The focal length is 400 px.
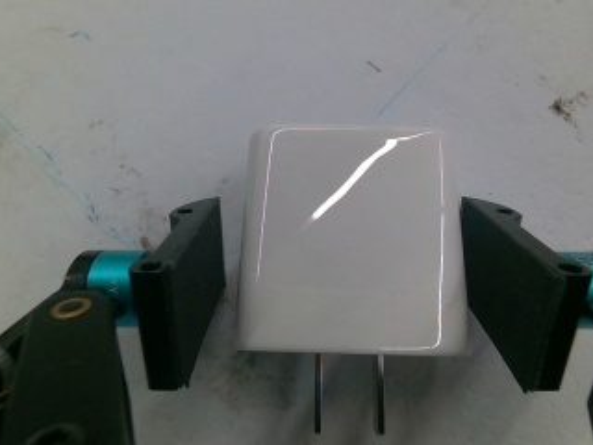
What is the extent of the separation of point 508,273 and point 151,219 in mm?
90

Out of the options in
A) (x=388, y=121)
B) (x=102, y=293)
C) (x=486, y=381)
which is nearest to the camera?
(x=102, y=293)

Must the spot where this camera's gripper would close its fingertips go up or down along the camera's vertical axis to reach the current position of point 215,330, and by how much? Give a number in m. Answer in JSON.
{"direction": "down", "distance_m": 0.021}

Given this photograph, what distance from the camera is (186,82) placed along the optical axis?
12.7cm

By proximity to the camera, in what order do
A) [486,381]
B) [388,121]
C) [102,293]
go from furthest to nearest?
1. [388,121]
2. [486,381]
3. [102,293]

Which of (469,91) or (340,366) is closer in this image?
(340,366)

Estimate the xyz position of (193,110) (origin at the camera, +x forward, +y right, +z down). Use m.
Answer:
(0.124, -0.031, -0.034)

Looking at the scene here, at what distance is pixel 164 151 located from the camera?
120 millimetres

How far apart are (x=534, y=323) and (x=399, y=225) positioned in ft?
0.093

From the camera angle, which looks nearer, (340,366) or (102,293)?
(102,293)

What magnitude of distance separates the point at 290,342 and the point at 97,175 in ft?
0.267

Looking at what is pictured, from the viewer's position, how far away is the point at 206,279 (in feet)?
0.276

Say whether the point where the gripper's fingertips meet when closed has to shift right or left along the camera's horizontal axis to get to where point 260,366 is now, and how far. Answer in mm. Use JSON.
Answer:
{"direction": "left", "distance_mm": 21}

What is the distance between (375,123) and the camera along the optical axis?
0.121 metres

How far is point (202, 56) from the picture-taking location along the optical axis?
12.9 cm

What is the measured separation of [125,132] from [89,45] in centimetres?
3.6

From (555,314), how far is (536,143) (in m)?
0.073

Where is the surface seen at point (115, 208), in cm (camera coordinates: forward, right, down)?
(11.5, -5.1, -0.4)

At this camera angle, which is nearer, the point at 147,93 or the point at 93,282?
the point at 93,282

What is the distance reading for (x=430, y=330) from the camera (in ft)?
0.233

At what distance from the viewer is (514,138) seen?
118mm

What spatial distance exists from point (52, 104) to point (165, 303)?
94 mm

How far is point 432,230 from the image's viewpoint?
76 mm

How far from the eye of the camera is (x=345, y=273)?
74 millimetres

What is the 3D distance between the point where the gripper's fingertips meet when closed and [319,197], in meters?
0.037

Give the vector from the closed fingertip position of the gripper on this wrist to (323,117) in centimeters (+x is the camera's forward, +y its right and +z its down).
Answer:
(0.9, -0.4, -3.9)

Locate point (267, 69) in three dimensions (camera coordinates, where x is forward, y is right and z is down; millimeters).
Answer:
(127, -9, -48)
